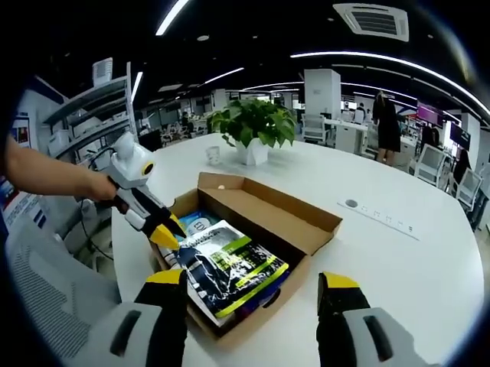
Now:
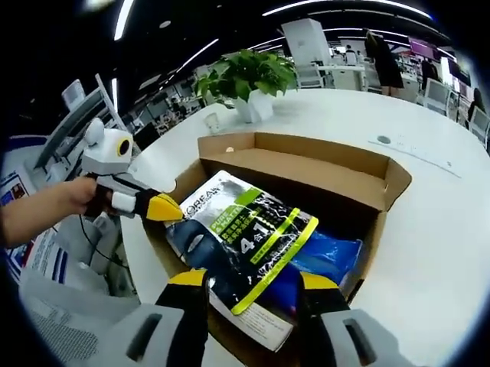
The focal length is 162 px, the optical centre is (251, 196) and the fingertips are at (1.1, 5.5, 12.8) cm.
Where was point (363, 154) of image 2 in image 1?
[321, 214]
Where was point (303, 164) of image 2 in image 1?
[273, 213]
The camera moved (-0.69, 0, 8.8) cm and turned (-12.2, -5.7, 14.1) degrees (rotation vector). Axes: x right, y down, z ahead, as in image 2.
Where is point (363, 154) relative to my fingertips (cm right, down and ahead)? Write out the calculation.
Same point in image 1: (321, 214)
Lens distortion: too large to triangulate
Depth by eye ~ 21.8 cm
Right of the camera ~ 18.7 cm
Down from the camera ~ -7.0 cm
Offset = (right, down, depth) - fingertips = (18.7, -7.0, 21.8) - (1.1, 5.5, 12.8) = (17.6, -12.5, 9.0) cm
Is that point where the fingertips would close? no
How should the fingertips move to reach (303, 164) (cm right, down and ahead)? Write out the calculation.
Same point in image 1: (273, 213)
Lens distortion: too large to triangulate
Depth by eye ~ 25.0 cm
Right of the camera ~ 8.4 cm
Down from the camera ~ -5.2 cm
Offset = (right, down, depth) - fingertips = (8.4, -5.2, 25.0) - (1.1, 5.5, 12.8) = (7.3, -10.7, 12.2) cm
Is that point where the fingertips would close? no
